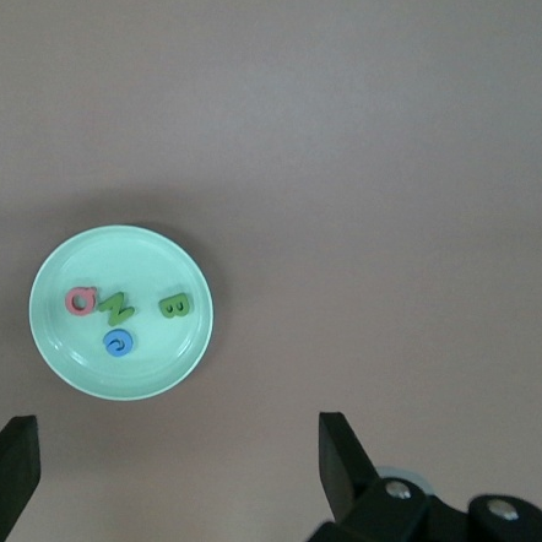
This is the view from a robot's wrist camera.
**what move, relative to the hand itself, reaches the mint green plate at pixel (x=129, y=260)**
7.4 cm to the left / 0.6 cm up / 36.1 cm forward

